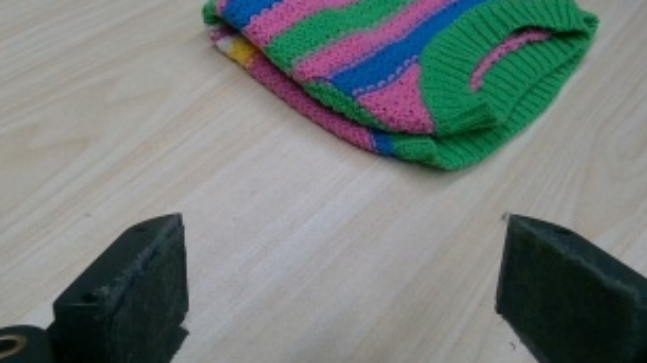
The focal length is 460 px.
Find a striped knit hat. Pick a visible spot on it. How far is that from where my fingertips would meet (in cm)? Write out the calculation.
Where the fingertips would meet: pixel (342, 245), depth ≈ 11.4 cm
Striped knit hat: pixel (421, 52), depth ≈ 19.8 cm
Ahead = object depth - fingertip depth = 19.8 - 11.4 = 8.4 cm
Right of the fingertips ≈ 4.1 cm
Down from the fingertips ≈ -7.8 cm
Distance = √(ahead² + right² + down²) = √(8.4² + 4.1² + (-7.8)²) = 12.2 cm
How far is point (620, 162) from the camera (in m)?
0.190
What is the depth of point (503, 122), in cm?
19.1
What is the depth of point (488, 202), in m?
0.176
